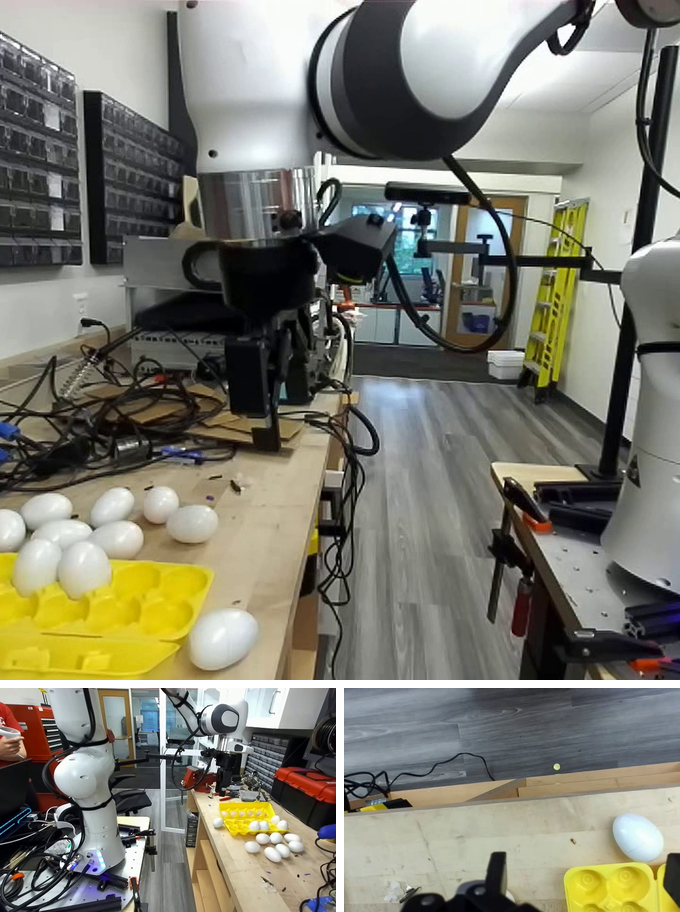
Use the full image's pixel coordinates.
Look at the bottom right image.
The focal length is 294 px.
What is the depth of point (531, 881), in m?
0.396
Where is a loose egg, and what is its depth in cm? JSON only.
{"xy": [638, 837], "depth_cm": 31.6}
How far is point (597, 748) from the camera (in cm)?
123.5
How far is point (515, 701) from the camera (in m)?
1.245
